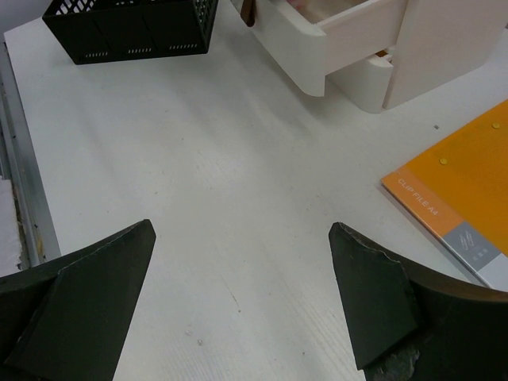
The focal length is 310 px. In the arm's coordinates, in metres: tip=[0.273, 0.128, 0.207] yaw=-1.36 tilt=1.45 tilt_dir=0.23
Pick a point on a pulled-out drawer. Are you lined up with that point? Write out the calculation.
Pulled-out drawer: pixel (349, 36)
Where the gripper would land if it went straight down: (268, 312)
Error right in the picture ≈ 0.096 m
Error up in the picture ≈ 0.242 m
Picture right, in the arm's axes = (cos(yaw), sin(yaw)) = (cos(-1.36), sin(-1.36)) = (0.209, -0.978)
Picture up, in the arm's axes = (-sin(yaw), cos(yaw)) = (0.978, 0.209)
Move = error right × picture right + error up × picture up = 0.096 × (0.209, -0.978) + 0.242 × (0.978, 0.209) = (0.257, -0.043) m
Goal = tip + move = (0.273, 0.128) + (0.257, -0.043) = (0.530, 0.085) m
Length of the move = √(0.257² + (-0.043)²) = 0.261 m
Lined up (within 0.02 m)? 0.261 ≥ 0.02, so no
